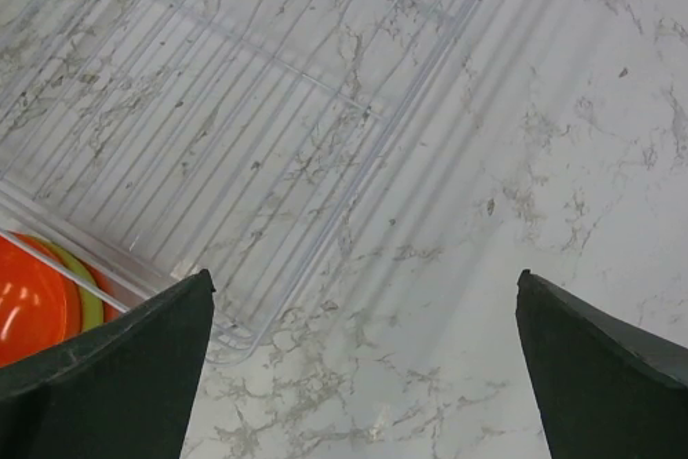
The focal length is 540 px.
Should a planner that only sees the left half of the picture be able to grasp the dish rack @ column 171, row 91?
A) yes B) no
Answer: A)
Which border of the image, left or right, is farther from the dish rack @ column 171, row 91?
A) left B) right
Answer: B)
